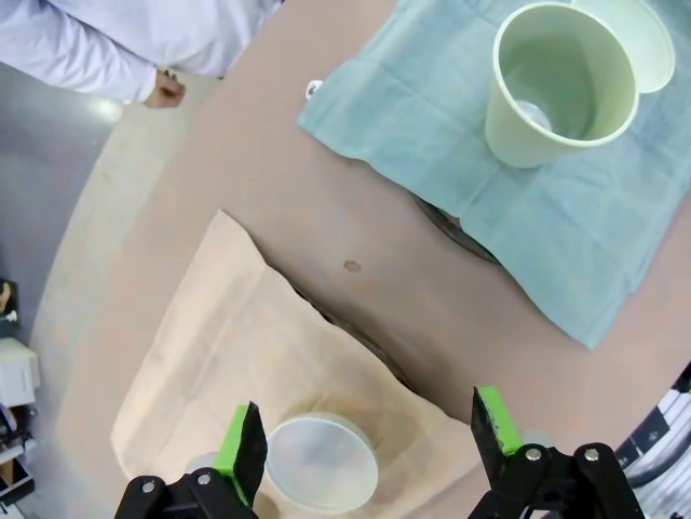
[request] How far does the camera sit from the surface at <648, 111>? Use cm. Leave out the unit.
[reply] 28.6
[request] How far does the camera sit from the white bowl @ <321, 463>? Use cm. Leave out the unit.
[reply] 37.2
[request] How far does the camera sit from the surface at <99, 444>? Use cm. Leave out the unit.
[reply] 49.3
[request] How far does the camera sit from the surface at <427, 287>? Use cm. Leave out the unit.
[reply] 35.9
[request] How far does the camera sit from the surface at <67, 404>? Use cm. Leave out the unit.
[reply] 50.5
[request] How far does the camera sit from the surface at <332, 60>? Use cm. Leave out the unit.
[reply] 36.0
[request] What is the direct line distance between the white bowl @ <321, 463> and the surface at <36, 309>? Use cm. Leave out the unit.
[reply] 216.0
[request] Camera distance of the surface at <31, 422>? Use cm. Leave out the unit.
[reply] 184.5
